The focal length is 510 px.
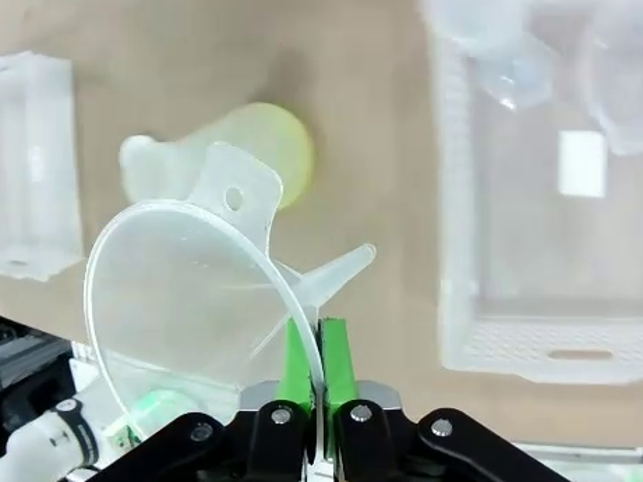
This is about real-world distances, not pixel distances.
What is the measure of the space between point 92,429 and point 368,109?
712 mm

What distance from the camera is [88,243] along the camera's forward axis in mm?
627

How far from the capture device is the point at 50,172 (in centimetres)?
56.5

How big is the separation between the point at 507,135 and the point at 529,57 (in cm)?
6.7

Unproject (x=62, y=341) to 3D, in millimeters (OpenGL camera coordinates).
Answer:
(-1146, -460, -2004)

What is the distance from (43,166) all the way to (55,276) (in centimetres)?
20.0

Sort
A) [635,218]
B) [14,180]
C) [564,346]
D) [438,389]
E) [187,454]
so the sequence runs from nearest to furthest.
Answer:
[187,454]
[635,218]
[564,346]
[438,389]
[14,180]

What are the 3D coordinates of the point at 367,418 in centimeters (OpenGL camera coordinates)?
(1.0, -3.9, -10.6)

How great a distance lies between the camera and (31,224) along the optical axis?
0.681 metres

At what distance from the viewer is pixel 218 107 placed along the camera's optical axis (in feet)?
1.621

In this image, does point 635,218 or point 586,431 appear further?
point 586,431

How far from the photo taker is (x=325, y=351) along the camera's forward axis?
135 mm

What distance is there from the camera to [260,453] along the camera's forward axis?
0.094 metres

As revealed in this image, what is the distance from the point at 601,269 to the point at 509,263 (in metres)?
0.080

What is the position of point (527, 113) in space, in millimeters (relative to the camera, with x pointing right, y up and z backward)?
(167, 101, -374)

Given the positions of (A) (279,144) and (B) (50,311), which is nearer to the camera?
(A) (279,144)

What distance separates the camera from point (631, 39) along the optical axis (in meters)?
0.323

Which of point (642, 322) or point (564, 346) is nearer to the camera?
point (642, 322)

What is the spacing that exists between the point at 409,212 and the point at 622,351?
9.05 inches

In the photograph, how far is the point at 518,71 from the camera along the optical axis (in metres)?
0.370

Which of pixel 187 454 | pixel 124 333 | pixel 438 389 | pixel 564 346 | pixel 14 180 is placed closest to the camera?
pixel 187 454

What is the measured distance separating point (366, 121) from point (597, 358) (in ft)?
0.966

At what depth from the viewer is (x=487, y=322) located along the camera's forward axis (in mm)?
427
